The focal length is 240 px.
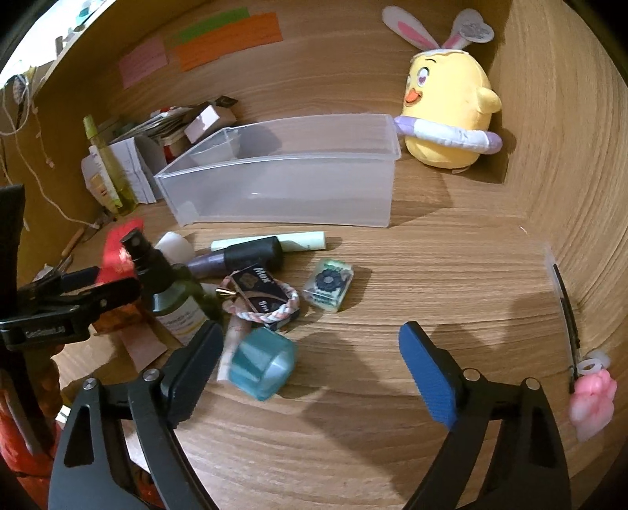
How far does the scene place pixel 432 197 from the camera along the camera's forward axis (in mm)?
245

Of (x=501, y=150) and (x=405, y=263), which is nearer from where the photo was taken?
(x=405, y=263)

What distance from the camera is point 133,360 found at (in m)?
0.142

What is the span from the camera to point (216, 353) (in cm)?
9.9

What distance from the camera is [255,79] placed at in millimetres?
338

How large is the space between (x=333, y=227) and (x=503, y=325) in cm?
17.4

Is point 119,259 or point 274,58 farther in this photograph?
point 274,58

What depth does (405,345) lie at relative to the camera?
4.05 inches

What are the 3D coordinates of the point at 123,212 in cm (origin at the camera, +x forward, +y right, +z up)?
(36.3, -36.3, 9.5)

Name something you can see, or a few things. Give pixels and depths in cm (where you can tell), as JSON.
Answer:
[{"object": "green spray bottle", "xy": [173, 286], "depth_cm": 12.7}, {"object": "pink charm", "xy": [593, 400]}, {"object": "small soap-like block", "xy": [328, 288], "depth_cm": 16.3}, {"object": "yellow chick plush", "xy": [451, 113], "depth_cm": 20.2}, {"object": "bracelet", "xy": [267, 310]}, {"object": "blue tape ring", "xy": [263, 363]}]

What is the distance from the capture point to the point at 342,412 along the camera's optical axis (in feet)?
0.376

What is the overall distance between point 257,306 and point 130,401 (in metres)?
0.108

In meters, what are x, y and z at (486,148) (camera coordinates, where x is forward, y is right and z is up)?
(0.193, 0.196, 0.125)

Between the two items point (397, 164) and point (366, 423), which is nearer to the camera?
point (366, 423)

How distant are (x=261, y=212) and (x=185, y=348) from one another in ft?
0.592

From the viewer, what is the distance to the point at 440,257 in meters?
0.182

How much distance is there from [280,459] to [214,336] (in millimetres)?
79

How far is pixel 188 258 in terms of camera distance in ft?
0.670
